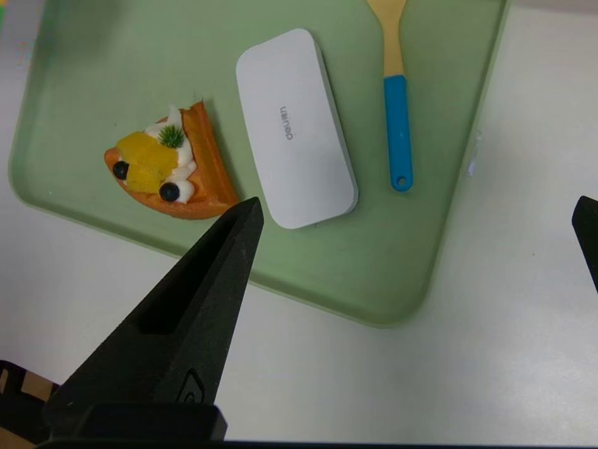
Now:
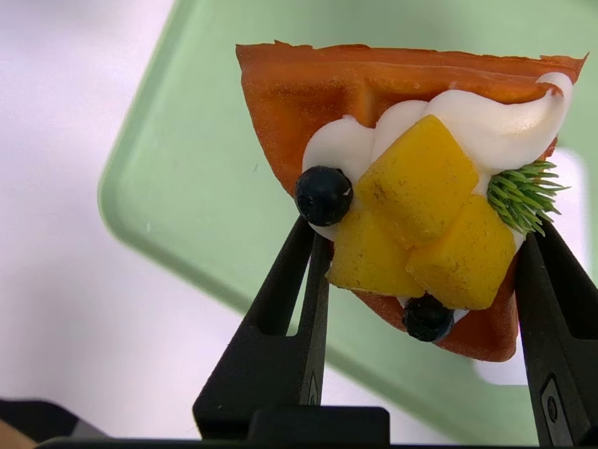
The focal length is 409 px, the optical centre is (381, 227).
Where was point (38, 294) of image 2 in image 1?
out of view
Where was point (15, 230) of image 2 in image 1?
out of view
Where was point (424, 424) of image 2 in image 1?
[268, 294]
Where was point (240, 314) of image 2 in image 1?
[117, 239]
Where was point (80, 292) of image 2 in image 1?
[10, 261]
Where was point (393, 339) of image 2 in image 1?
hidden
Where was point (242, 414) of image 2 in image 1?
on the gripper
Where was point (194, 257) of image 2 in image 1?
[83, 206]
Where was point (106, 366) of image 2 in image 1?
[35, 316]
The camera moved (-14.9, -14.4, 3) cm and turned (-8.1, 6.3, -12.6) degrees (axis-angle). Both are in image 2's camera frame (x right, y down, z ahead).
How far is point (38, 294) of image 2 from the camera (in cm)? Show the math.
In image 1: out of view, so can't triangulate
Depth ≈ 29.8 cm
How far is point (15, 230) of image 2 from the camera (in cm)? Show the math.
In image 1: out of view, so can't triangulate
Depth ≈ 29.6 cm
